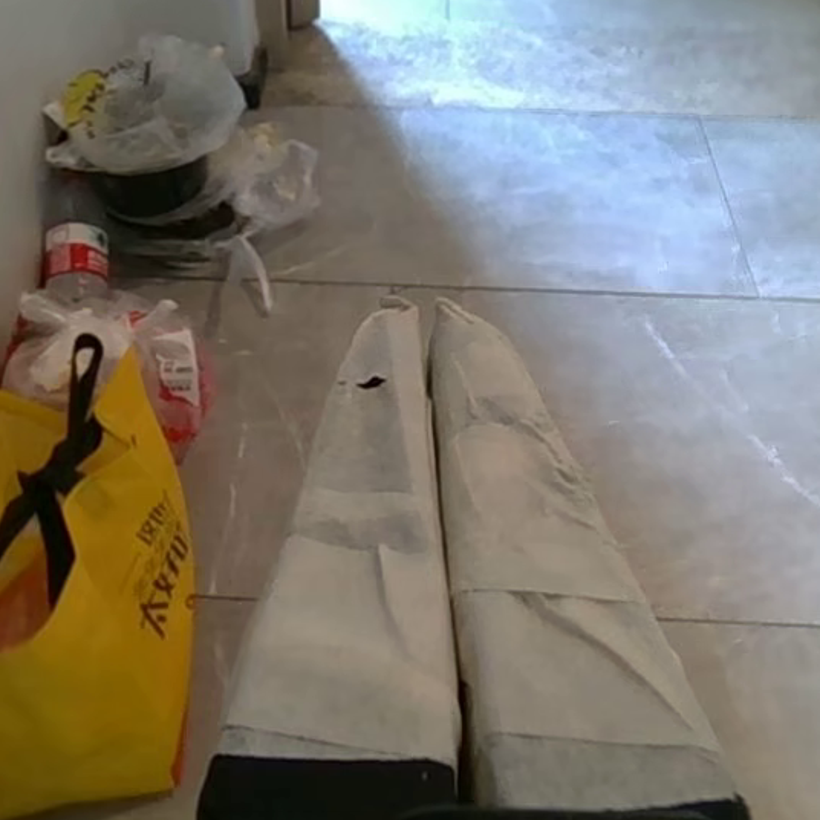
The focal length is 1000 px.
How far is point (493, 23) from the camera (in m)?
1.555
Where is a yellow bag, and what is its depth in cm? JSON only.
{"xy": [52, 713], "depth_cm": 60.0}
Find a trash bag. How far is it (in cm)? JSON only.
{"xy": [153, 109], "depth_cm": 103.1}
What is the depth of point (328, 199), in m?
1.246
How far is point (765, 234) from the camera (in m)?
1.191
